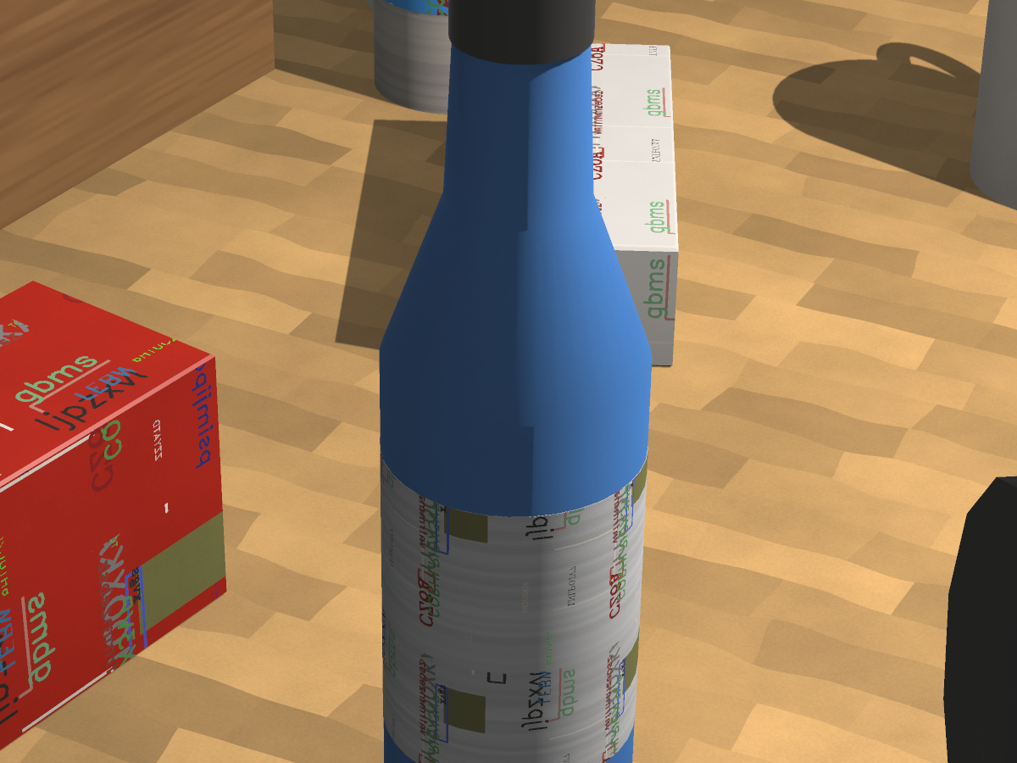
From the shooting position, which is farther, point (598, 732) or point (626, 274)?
point (626, 274)

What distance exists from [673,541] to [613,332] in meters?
0.211

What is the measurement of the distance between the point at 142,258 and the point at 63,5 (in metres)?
0.092

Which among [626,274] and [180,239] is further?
[180,239]

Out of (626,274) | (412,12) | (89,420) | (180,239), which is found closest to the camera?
(89,420)

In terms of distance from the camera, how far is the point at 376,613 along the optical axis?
0.744m

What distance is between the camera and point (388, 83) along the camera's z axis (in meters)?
1.022

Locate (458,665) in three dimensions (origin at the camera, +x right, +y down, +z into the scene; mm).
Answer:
(-11, 63, 604)

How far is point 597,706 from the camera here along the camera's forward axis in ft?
2.021

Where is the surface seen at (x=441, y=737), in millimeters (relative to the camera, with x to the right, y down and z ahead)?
(-15, 81, 617)

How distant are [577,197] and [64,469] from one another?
0.585 ft

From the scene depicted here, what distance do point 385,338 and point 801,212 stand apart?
38.7cm

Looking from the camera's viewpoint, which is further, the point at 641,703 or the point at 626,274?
the point at 626,274

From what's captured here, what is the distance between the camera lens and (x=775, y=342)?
87.4 centimetres

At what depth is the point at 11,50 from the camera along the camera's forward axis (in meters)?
0.909

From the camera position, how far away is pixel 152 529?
28.06 inches

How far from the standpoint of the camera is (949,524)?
0.786 meters

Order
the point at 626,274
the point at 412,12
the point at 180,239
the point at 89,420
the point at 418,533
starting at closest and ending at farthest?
the point at 418,533 → the point at 89,420 → the point at 626,274 → the point at 180,239 → the point at 412,12

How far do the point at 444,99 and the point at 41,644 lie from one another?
0.378 meters

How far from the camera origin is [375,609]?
74.6 centimetres

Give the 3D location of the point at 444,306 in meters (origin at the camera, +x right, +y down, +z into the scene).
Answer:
(-0.013, -0.016, 0.569)

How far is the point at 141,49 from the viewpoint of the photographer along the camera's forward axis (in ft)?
3.188

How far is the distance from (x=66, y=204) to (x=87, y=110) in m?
0.035
